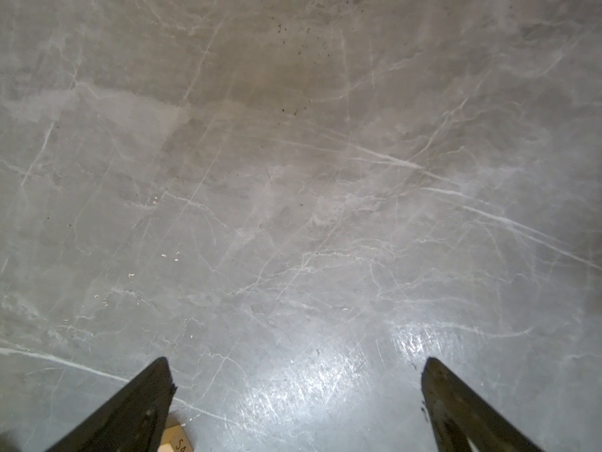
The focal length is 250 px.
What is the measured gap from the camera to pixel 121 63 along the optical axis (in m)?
0.149

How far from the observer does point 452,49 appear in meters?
0.140

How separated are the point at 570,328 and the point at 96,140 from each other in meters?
0.317

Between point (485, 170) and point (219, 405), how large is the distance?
227 mm

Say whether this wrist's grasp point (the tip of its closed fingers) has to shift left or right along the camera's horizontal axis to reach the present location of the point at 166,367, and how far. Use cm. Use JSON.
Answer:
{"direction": "left", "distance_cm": 4.4}

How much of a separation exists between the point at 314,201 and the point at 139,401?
0.119 metres

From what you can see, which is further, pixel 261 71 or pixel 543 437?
pixel 543 437

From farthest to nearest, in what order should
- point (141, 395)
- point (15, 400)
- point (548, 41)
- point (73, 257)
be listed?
point (15, 400) > point (73, 257) > point (548, 41) > point (141, 395)

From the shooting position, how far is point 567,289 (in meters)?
0.159

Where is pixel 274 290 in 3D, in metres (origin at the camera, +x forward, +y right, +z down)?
(0.168, -0.018, 0.040)

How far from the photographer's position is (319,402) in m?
0.179

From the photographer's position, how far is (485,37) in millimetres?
139

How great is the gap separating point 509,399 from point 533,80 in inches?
7.04

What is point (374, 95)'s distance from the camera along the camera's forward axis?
146mm

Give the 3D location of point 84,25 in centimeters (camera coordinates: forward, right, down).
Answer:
(14.6, -13.2, -11.4)

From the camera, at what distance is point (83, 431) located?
60 millimetres

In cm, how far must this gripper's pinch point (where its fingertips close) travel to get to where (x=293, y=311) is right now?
7.5

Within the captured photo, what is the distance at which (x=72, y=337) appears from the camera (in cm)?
18.3

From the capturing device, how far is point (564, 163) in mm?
148

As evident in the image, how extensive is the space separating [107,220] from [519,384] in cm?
29.0

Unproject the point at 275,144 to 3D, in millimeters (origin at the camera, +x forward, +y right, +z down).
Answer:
(153, -15, -46)

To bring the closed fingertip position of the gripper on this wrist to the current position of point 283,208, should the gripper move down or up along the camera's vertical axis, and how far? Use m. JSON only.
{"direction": "up", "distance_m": 0.061}

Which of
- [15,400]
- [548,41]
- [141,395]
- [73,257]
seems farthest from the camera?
[15,400]

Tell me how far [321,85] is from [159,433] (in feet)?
0.546

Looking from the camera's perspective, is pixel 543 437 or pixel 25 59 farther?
pixel 543 437

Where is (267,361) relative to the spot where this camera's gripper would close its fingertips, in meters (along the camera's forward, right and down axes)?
(0.081, -0.018, 0.037)

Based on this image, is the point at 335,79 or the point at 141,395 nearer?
the point at 141,395
